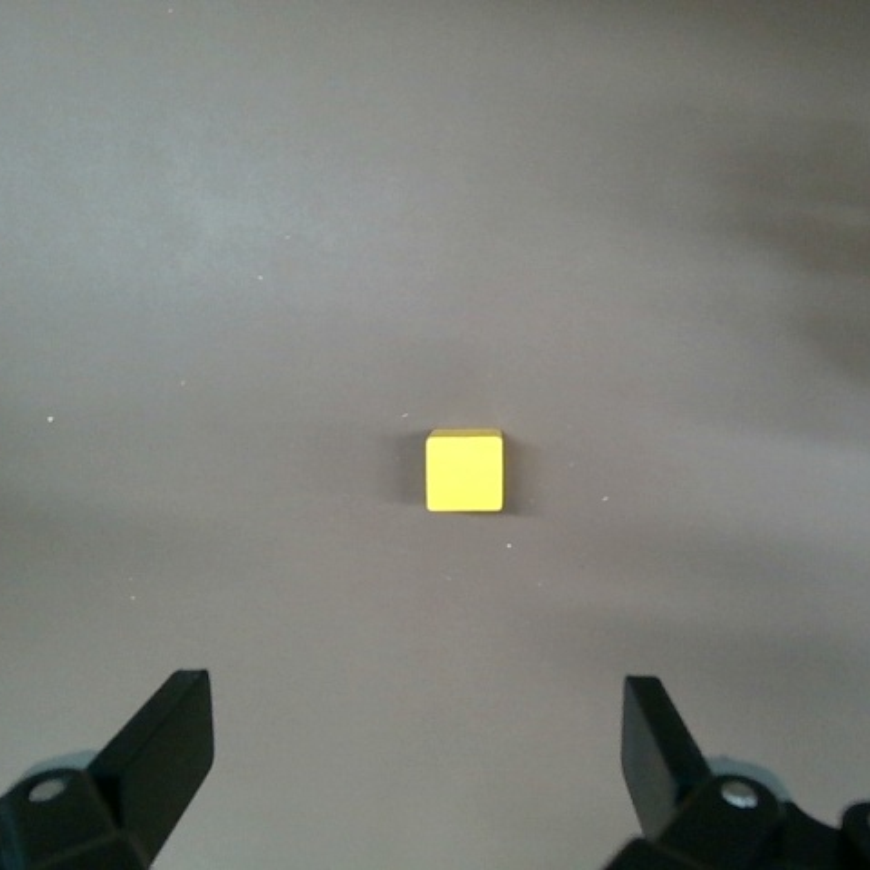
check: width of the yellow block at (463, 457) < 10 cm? yes
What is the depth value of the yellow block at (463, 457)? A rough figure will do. approx. 46 cm
